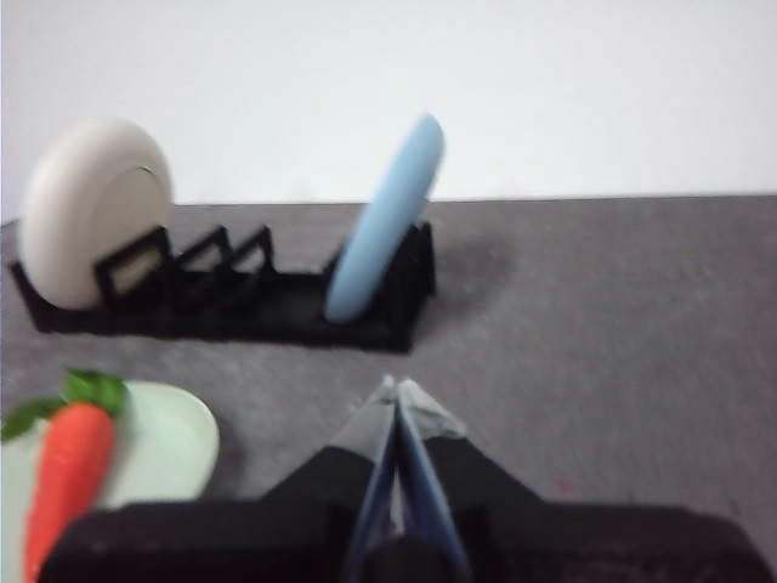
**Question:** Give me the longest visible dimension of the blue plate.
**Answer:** about 0.177 m

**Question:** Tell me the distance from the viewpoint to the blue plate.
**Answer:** about 0.395 m

